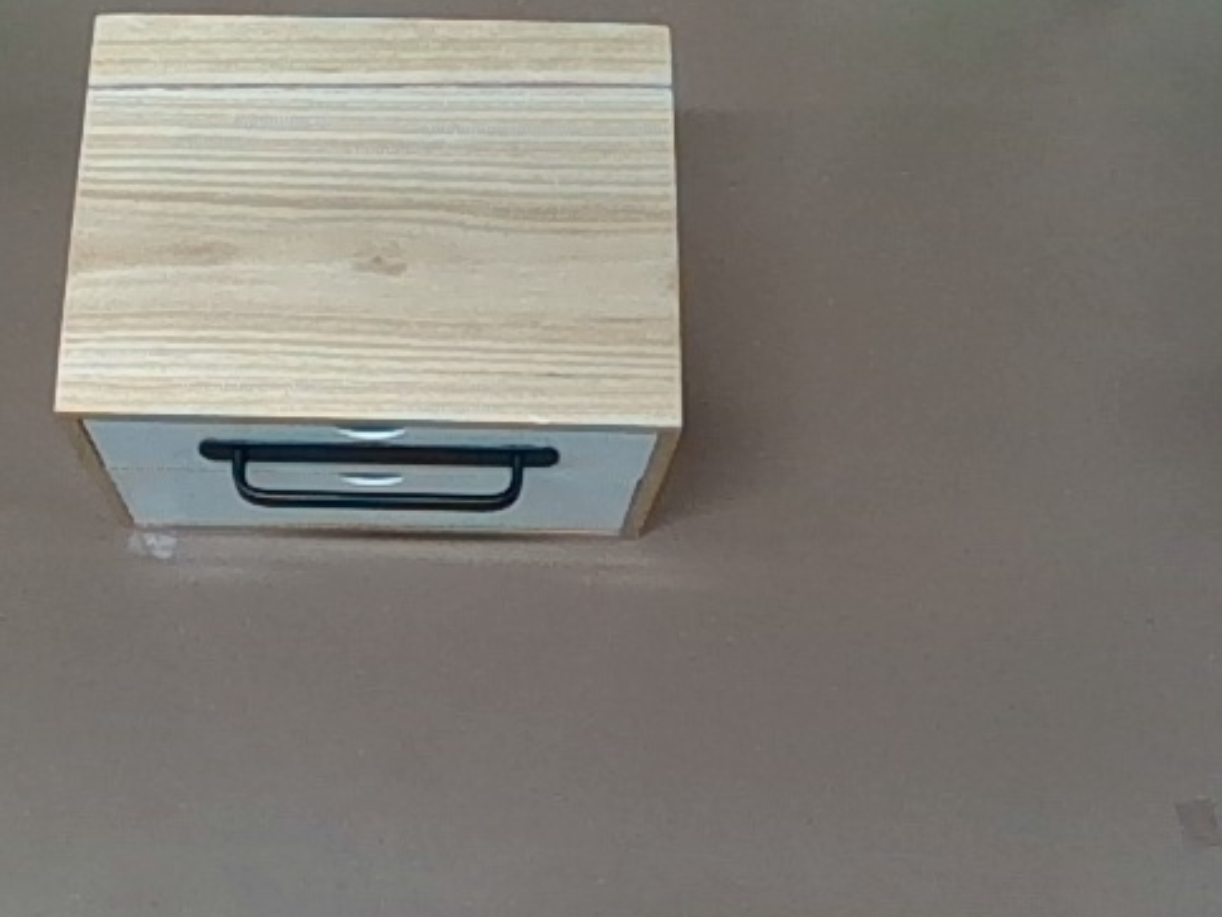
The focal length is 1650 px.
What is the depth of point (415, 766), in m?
1.061
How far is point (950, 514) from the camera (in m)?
1.113
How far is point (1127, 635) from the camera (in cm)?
108.5
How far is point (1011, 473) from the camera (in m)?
1.122
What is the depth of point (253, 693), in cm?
107.8
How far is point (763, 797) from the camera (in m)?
1.052
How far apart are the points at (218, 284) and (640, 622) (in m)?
0.368
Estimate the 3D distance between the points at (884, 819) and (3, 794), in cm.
56.2
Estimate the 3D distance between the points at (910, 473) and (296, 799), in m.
0.469
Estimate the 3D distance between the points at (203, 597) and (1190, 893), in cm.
65.5
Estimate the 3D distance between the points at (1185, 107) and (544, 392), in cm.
62.7
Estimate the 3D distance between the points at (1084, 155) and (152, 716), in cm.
77.8
